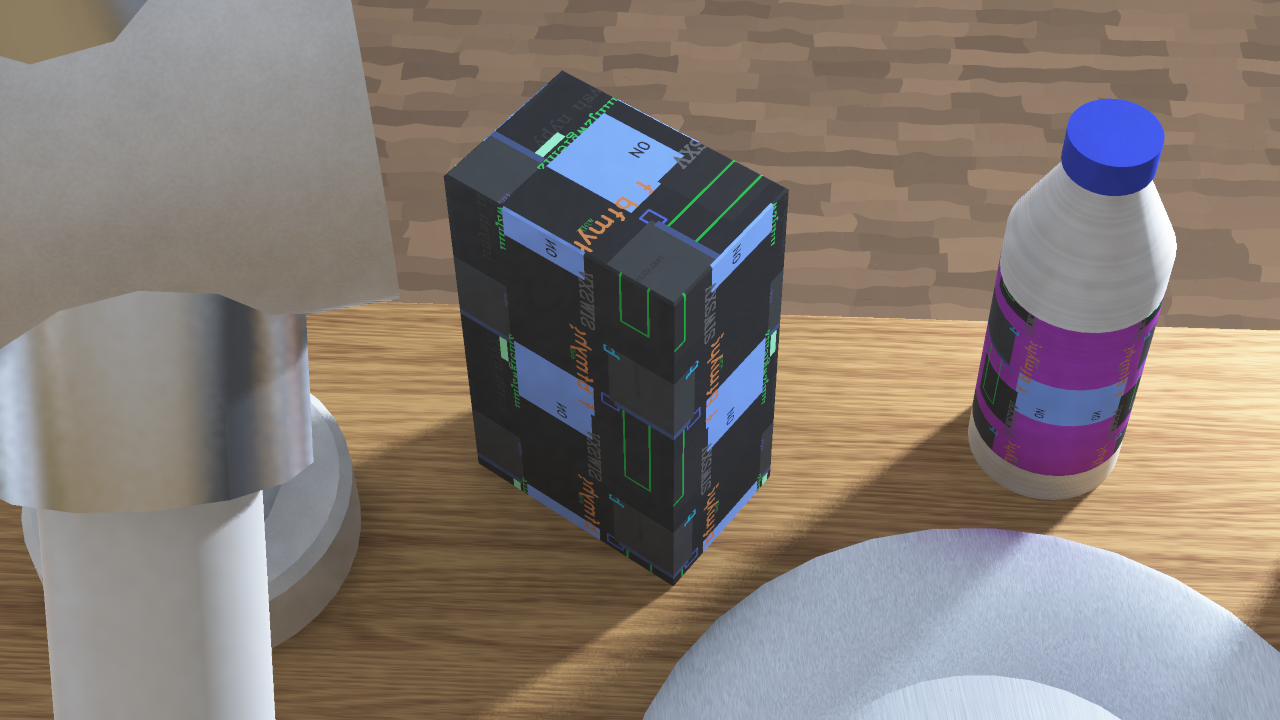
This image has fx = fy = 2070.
- est. distance the spot at pixel <1078, 45> to the bottle near <1074, 308>: 1.51 m
- camera range to the box near <619, 320>: 0.63 m
- range to the bottle near <1074, 308>: 0.67 m
- estimated depth of the spot at pixel <331, 56>: 0.37 m
- the spot at pixel <529, 24> distance from lens: 2.14 m
- the spot at pixel <743, 697> camera depth: 0.69 m
- the spot at pixel <1010, 254> camera range: 0.68 m
